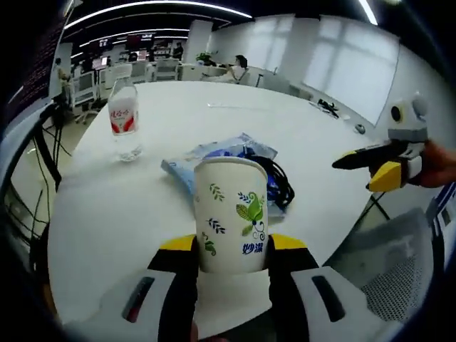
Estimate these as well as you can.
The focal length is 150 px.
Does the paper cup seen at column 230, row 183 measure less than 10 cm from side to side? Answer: yes
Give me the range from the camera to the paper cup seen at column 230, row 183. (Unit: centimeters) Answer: It's roughly 10.2 cm from the lens.
